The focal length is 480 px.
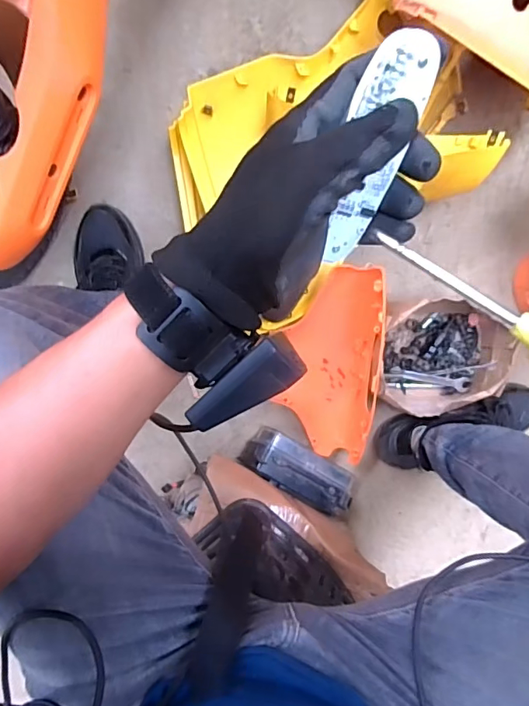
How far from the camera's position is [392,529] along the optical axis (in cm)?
83.7

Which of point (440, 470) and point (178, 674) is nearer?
point (178, 674)

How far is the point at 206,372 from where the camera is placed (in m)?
0.264

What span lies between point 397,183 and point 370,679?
0.368 m

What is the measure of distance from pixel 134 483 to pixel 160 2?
70.4cm

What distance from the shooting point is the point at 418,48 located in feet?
0.803

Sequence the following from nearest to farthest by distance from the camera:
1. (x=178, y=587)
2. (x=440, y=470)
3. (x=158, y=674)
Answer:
(x=158, y=674) < (x=178, y=587) < (x=440, y=470)

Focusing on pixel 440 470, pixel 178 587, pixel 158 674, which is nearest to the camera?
pixel 158 674

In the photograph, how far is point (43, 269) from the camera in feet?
2.429

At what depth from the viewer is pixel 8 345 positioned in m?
0.296

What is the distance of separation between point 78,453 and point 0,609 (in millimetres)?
166

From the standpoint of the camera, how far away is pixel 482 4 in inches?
24.98

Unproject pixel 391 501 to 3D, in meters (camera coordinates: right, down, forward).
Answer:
(0.221, 0.262, 0.837)

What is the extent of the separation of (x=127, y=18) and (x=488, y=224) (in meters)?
0.622

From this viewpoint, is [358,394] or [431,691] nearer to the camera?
[431,691]

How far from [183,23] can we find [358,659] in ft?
2.725

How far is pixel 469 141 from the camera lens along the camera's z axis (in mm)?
711

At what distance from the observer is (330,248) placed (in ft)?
0.958

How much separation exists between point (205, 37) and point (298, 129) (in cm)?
61.5

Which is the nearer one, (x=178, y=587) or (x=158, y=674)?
(x=158, y=674)

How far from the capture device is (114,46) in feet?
2.362

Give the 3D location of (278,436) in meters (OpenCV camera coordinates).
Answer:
(0.021, 0.138, 0.769)

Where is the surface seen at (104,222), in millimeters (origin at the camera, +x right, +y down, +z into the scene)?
(-229, -182, 686)
